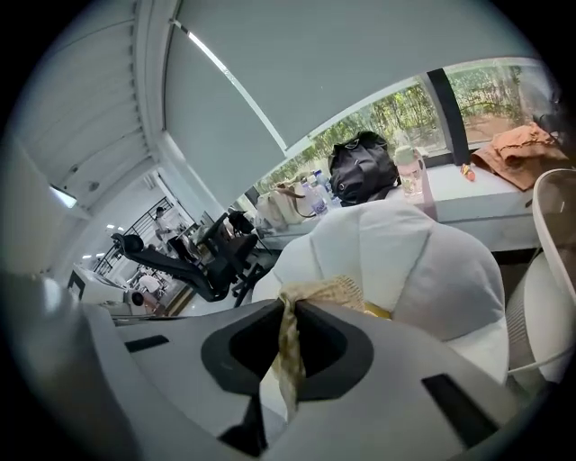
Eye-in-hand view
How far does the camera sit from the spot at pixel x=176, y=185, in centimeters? Estimated at 220.1 centimeters.
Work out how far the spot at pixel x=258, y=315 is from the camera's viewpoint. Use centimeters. Estimated at 7.6 centimeters.
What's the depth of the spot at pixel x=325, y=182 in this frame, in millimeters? It's about 729 millimeters away.
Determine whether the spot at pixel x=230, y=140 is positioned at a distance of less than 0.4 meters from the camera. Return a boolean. False
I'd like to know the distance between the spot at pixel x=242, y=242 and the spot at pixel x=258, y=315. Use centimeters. My estimate is 96.1 centimeters.
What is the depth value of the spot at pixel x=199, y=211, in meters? Close to 2.377 meters.
